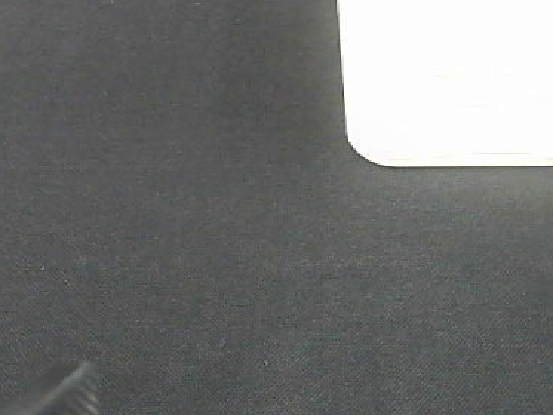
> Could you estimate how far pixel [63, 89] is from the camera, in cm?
53.9 cm
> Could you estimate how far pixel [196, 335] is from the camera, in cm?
40.3 cm
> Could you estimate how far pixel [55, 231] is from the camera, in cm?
45.4 cm
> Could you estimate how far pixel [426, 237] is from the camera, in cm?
44.0 cm
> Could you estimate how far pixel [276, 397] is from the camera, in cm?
37.7 cm
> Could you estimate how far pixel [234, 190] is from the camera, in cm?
47.2 cm
